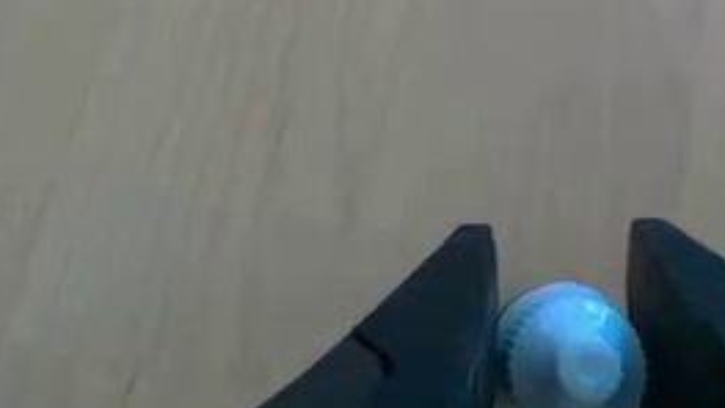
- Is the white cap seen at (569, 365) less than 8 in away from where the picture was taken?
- yes
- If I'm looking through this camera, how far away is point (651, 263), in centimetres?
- It's 9.1 cm away.
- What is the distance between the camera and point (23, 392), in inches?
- Approximately 4.9 in.
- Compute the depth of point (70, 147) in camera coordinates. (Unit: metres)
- Around 0.132 m.
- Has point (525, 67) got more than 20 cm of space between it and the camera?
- no
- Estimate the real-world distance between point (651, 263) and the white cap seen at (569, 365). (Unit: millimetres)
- approx 16 mm
